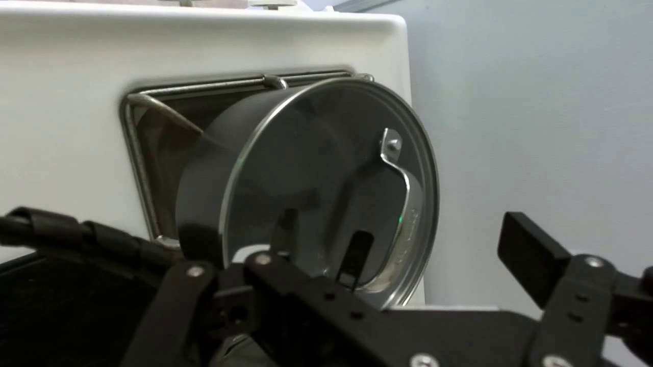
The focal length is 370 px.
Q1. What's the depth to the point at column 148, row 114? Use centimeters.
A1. roughly 26 centimeters

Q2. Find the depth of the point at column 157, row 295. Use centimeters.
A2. roughly 10 centimeters

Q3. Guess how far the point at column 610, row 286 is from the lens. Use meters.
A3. roughly 0.10 meters

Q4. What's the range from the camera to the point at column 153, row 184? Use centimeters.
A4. roughly 27 centimeters

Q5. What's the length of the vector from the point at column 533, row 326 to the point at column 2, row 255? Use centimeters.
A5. roughly 27 centimeters

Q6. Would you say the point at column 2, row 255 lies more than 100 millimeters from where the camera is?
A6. yes

